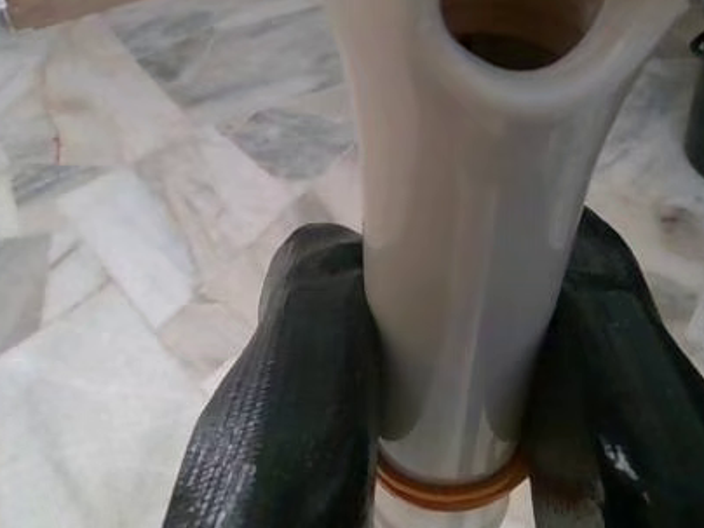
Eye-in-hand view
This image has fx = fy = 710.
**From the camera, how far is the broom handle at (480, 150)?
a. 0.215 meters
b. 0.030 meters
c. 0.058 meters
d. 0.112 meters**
c

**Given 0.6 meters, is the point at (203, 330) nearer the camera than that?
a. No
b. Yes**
a

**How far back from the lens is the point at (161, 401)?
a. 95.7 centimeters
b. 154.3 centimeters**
a

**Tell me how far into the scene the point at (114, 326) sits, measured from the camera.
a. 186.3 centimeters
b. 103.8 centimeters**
b

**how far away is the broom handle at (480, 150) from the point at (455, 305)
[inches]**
0.7 inches

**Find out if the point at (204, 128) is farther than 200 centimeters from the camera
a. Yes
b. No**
b

